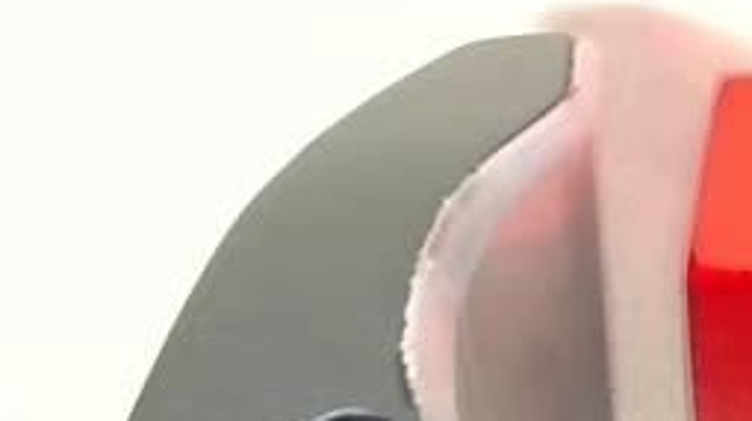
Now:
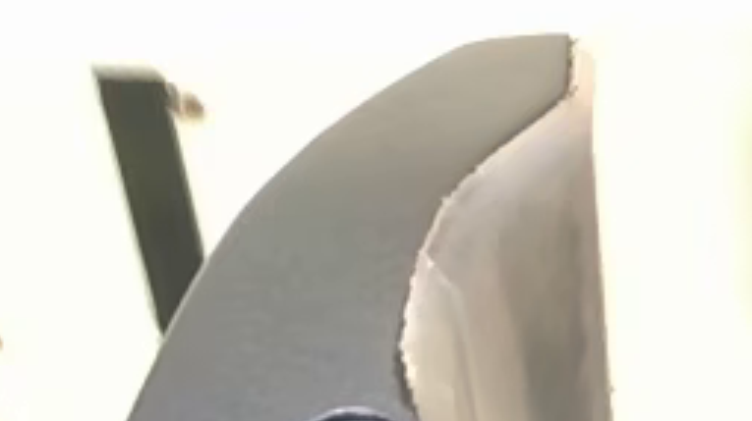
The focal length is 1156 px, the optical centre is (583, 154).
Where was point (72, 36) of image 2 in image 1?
out of view
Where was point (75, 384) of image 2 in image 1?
out of view
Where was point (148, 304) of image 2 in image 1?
out of view
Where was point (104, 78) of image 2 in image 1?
out of view
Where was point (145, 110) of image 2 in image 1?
out of view
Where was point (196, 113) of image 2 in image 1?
out of view
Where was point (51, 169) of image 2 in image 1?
out of view
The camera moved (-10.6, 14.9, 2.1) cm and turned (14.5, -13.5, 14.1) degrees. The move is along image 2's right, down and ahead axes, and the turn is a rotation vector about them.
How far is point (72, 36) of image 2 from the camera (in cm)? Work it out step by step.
In image 1: out of view, so can't triangulate
Depth by eye ≈ 25.1 cm
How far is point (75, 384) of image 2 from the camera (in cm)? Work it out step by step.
In image 1: out of view, so can't triangulate
Depth by eye ≈ 29.4 cm
